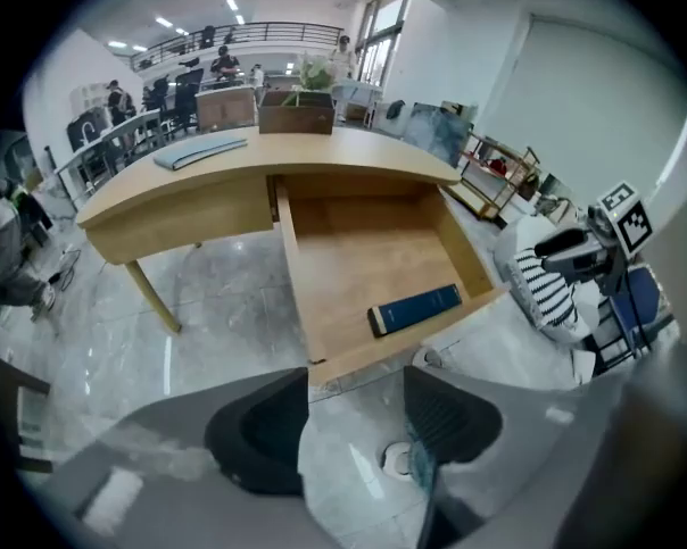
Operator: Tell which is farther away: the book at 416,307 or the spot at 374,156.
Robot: The farther one is the spot at 374,156.
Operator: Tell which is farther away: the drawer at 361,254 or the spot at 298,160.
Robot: The farther one is the drawer at 361,254.
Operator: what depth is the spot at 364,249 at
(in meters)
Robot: I'd estimate 0.303 meters.
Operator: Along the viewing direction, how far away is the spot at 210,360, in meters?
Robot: Approximately 0.407 meters.
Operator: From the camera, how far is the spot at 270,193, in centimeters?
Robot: It's 26.8 centimeters away.
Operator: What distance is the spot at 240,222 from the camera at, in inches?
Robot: 11.0 inches, roughly.
